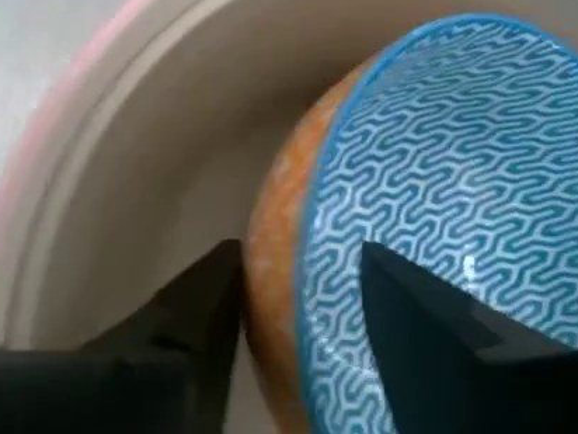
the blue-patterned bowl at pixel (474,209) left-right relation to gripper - right
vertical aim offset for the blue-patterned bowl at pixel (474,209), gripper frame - up: 4 millimeters
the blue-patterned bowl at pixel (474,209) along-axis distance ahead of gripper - 21 millimeters
